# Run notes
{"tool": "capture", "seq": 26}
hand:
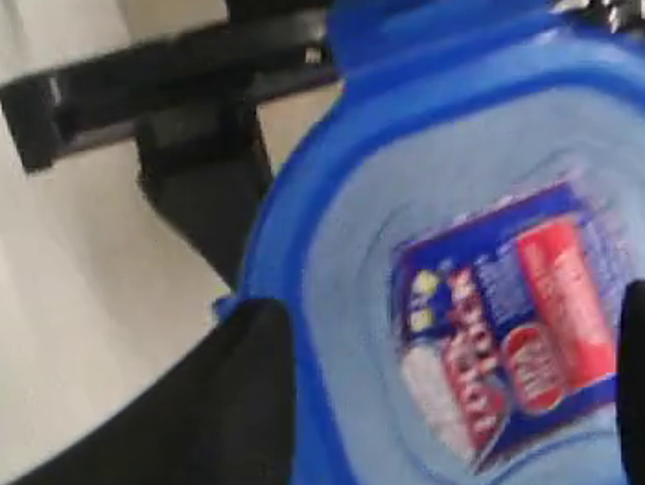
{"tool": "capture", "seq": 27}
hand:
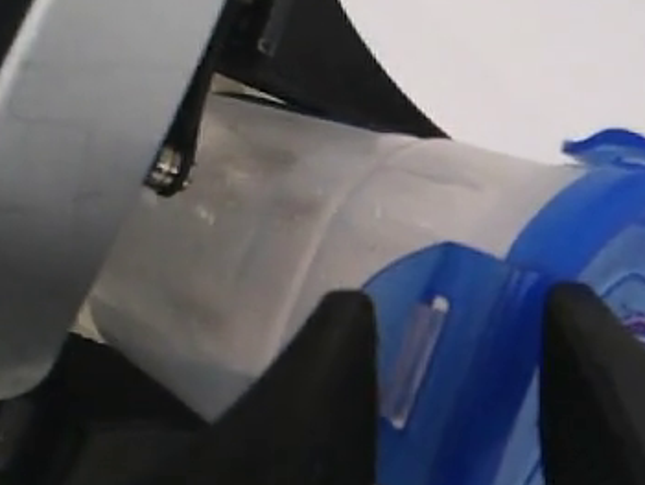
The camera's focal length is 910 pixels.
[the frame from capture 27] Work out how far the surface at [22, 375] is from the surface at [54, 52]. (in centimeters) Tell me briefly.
About 4.2 cm.
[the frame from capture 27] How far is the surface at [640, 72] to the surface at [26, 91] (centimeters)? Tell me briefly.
The distance is about 25.4 cm.
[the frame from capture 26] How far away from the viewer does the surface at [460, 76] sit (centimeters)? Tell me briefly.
Roughly 14.5 cm.
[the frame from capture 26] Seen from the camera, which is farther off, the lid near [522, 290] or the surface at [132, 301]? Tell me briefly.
The surface at [132, 301] lies farther out.
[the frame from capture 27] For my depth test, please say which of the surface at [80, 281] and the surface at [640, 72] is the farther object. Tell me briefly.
The surface at [640, 72], I'd say.
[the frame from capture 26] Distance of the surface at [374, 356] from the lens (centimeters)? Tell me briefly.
Estimated at 14.9 cm.
